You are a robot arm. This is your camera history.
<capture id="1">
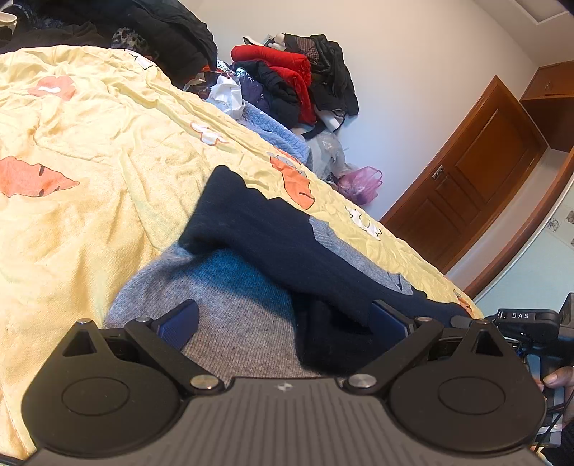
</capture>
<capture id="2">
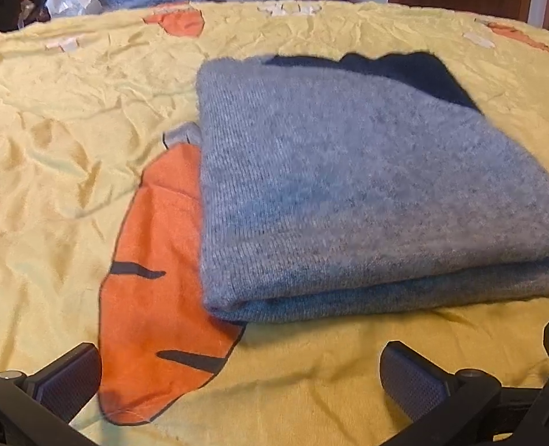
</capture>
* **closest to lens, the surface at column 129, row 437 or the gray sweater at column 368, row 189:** the surface at column 129, row 437
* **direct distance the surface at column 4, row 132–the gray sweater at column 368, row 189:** 0.291m
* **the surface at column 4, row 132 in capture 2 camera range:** 0.304m
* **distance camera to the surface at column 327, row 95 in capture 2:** 0.255m
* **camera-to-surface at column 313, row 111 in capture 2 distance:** 0.242m
